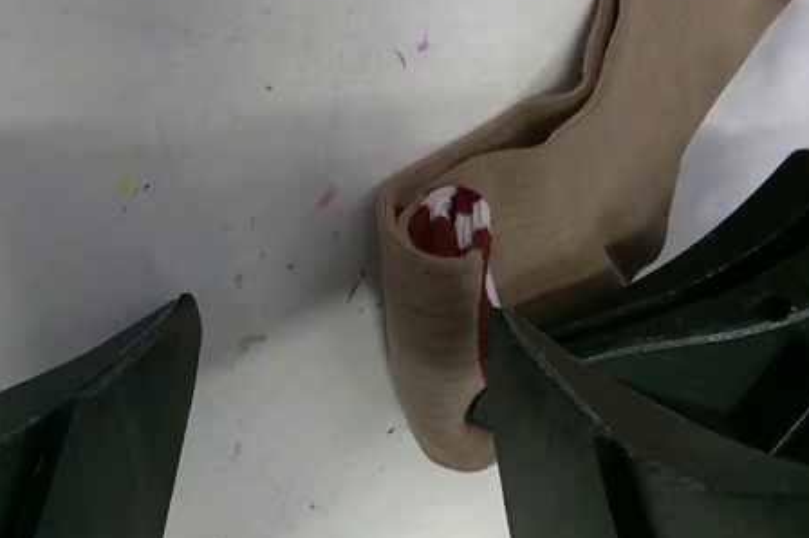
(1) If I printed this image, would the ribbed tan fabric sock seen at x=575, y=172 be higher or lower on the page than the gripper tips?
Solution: higher
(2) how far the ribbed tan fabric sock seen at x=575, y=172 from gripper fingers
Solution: about 93 mm
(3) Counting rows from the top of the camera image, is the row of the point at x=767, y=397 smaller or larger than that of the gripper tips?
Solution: larger
